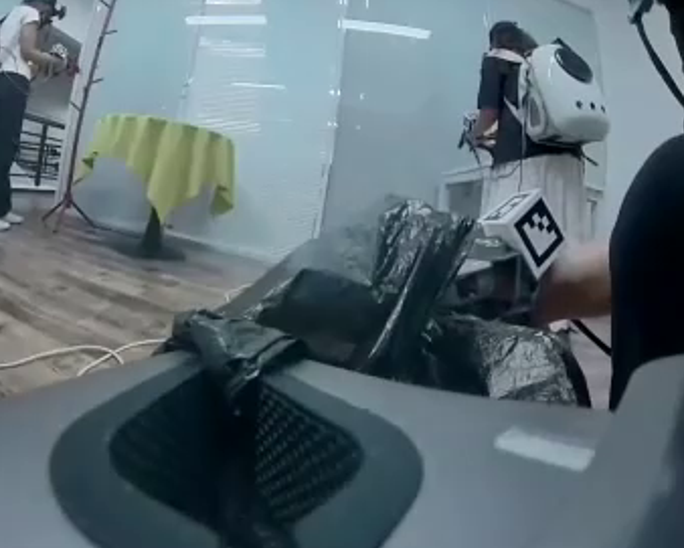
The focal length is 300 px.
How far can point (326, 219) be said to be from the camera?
82.73 inches

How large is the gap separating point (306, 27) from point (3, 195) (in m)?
2.40

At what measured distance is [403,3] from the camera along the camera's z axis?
1809 mm

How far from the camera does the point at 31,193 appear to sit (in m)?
2.31

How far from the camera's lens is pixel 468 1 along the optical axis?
1.84m

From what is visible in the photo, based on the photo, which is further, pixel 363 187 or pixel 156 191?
pixel 363 187

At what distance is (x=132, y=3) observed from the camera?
1.51m

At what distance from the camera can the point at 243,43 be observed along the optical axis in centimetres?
175.9

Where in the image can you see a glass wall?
[385,94]

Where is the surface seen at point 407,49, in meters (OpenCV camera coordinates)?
(0.584, -1.523, 1.901)

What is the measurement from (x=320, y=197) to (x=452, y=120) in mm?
1069

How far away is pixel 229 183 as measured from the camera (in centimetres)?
151.0

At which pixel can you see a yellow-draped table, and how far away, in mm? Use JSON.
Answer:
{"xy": [162, 166], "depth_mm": 1131}

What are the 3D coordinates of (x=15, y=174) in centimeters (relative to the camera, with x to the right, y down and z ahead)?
(-370.6, -99.1, 204.0)

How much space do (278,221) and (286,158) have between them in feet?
1.45

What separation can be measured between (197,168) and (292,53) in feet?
4.19

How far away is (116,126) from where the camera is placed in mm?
1022

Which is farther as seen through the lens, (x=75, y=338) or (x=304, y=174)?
(x=304, y=174)

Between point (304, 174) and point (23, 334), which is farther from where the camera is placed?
point (304, 174)
